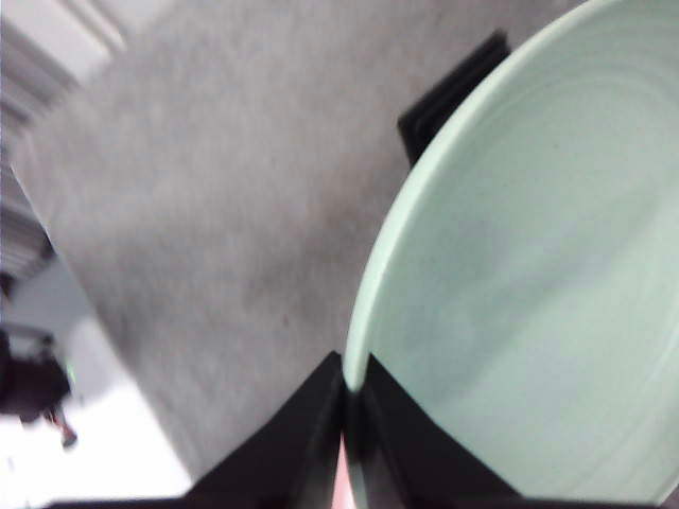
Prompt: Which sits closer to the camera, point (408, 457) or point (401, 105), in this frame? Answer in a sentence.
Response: Point (408, 457) is in front.

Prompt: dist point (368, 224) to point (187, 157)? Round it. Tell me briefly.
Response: ~25 cm

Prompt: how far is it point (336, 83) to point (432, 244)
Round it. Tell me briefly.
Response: approx 46 cm

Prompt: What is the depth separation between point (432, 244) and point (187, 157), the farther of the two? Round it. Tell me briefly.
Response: by 44 cm

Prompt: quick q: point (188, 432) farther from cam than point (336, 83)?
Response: No.

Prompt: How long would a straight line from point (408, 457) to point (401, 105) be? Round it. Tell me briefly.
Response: Roughly 47 cm.

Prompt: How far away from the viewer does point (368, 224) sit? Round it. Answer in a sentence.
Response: I'd say 47 cm.

